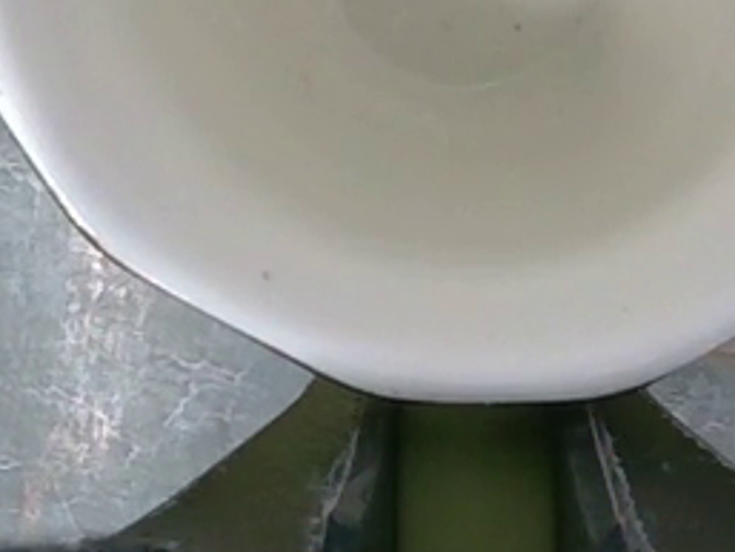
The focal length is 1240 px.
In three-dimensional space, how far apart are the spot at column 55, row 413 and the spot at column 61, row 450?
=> 0.008 m
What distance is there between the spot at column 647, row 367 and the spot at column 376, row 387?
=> 0.022 m
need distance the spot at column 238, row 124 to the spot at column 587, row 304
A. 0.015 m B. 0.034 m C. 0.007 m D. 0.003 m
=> B
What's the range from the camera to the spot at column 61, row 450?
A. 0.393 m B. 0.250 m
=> B
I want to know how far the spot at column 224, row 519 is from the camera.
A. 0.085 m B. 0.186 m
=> A
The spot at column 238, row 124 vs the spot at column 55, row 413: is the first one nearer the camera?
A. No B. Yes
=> B
